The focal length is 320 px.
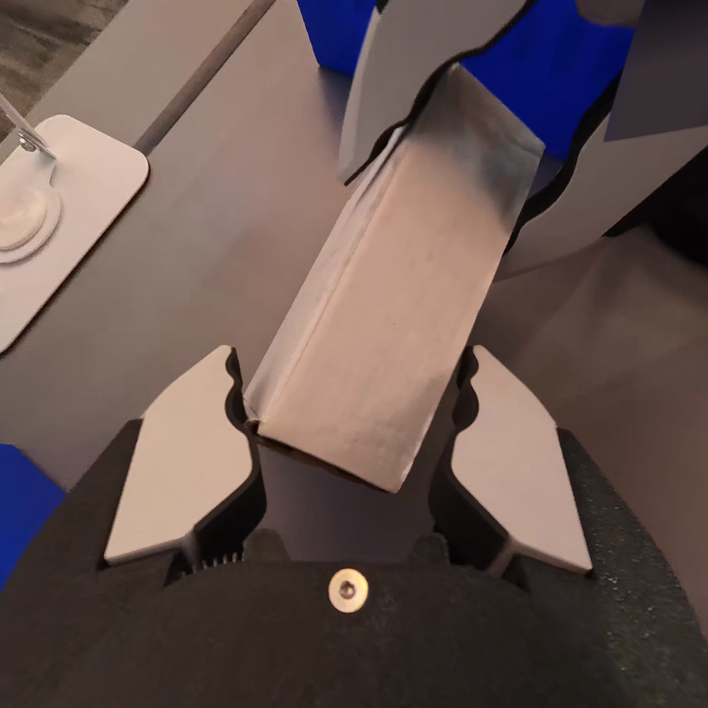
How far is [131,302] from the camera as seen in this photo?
0.850 feet

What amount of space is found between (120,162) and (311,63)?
19.7cm

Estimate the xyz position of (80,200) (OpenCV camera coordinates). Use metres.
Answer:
(-0.248, -0.137, 0.294)

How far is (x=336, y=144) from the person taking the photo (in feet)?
0.890

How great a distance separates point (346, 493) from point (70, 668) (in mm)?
161

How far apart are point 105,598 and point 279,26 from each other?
0.448 metres

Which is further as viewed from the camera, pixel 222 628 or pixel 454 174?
pixel 454 174

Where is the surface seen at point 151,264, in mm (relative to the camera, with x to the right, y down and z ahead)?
(-168, -73, 267)

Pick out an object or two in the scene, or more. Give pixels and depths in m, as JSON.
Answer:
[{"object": "table", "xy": [184, 247], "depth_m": 0.266}]

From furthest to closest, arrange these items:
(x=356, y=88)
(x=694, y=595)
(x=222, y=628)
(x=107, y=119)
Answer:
(x=107, y=119) → (x=694, y=595) → (x=356, y=88) → (x=222, y=628)

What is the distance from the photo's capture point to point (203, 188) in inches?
11.05

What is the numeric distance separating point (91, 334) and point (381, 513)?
0.858 feet

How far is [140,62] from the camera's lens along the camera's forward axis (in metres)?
0.342

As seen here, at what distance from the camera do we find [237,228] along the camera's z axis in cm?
26.3

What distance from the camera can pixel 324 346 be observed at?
3.94 inches

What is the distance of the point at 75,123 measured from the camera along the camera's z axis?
0.327 m

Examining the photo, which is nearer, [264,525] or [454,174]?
[454,174]

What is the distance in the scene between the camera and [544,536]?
0.197 ft
